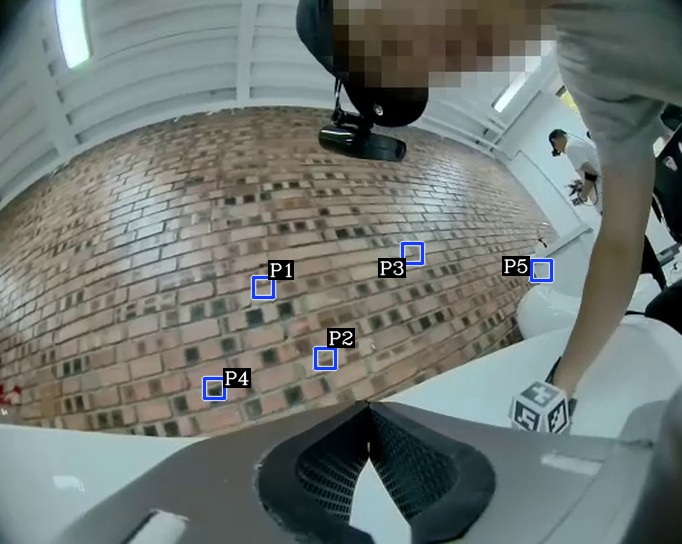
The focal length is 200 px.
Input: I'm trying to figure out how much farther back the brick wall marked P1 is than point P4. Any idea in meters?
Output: Around 0.163m.
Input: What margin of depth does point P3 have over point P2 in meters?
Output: Around 0.269m.
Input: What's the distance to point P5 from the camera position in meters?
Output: Around 0.970m.
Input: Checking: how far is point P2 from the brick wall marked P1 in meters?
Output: Around 0.283m.
